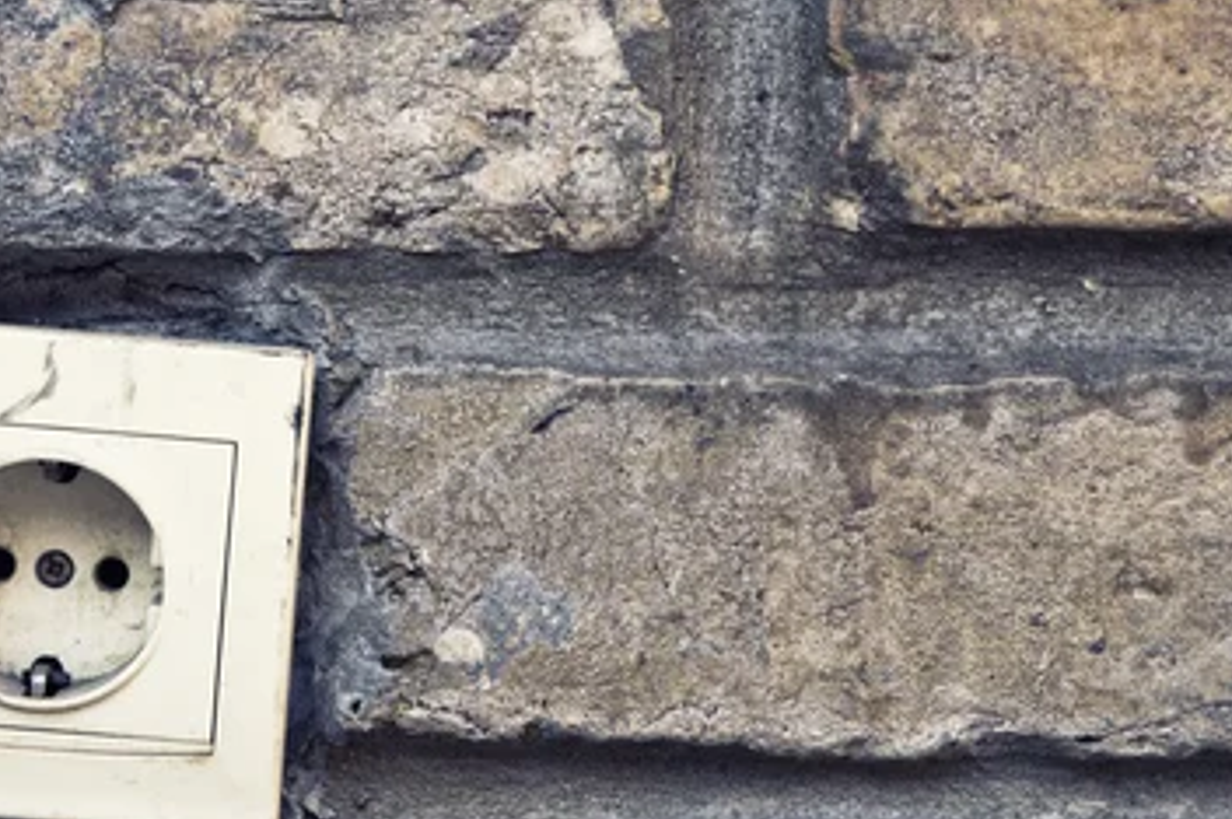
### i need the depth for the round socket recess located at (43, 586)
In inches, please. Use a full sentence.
The z-distance from the camera to the round socket recess located at (43, 586) is 20.1 in.

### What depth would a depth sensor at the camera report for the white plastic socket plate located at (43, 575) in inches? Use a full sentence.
The camera sees the white plastic socket plate located at (43, 575) at a depth of 20.1 in.

